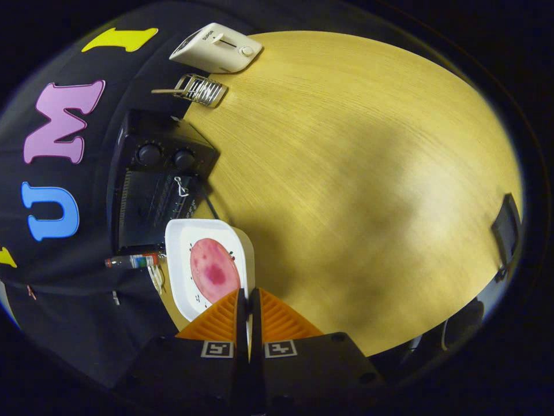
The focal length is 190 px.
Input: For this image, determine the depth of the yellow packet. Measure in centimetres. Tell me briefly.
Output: I can't tell, because I don't see any yellow packet.
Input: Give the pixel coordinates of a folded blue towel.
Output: I can't see the folded blue towel here.
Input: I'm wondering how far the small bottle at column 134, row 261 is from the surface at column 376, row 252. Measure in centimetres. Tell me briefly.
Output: Best guess: 64.3 cm.
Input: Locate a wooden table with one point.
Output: column 367, row 173
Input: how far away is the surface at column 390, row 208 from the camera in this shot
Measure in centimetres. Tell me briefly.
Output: About 17.0 cm.
